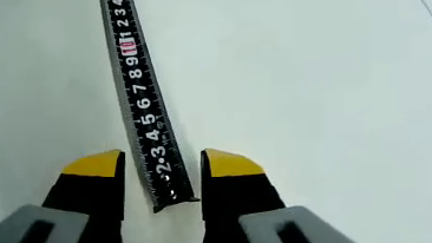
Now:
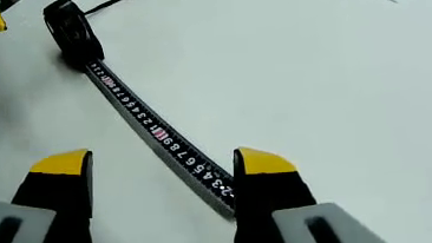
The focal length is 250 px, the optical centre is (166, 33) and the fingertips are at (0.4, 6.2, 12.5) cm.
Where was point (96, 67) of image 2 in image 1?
out of view
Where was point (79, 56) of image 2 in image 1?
out of view
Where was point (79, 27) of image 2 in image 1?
out of view
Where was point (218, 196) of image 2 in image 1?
[149, 167]
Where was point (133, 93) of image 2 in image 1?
out of view
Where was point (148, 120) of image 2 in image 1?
[123, 22]
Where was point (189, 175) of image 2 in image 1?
[131, 119]
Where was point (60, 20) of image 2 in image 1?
out of view
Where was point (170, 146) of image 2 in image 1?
[130, 70]
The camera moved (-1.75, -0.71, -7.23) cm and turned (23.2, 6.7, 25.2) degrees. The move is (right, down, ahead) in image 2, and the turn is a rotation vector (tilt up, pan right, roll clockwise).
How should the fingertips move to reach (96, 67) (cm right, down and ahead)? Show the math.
Match in image 1: out of view, so can't triangulate
Depth by eye ≈ 30.5 cm
Right of the camera ≈ -8.9 cm
Down from the camera ≈ 4.3 cm
Offset = (right, down, depth) - fingertips = (-8.9, 4.3, 30.5) - (0.4, 6.2, 12.5) = (-9.3, -1.9, 18.0) cm
If I closed now, would that point be between the fingertips? no
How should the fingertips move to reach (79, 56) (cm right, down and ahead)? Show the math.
Match in image 1: out of view, so can't triangulate
Depth by eye ≈ 30.7 cm
Right of the camera ≈ -11.2 cm
Down from the camera ≈ 2.8 cm
Offset = (right, down, depth) - fingertips = (-11.2, 2.8, 30.7) - (0.4, 6.2, 12.5) = (-11.6, -3.4, 18.2) cm
If I closed now, would that point be between the fingertips? no
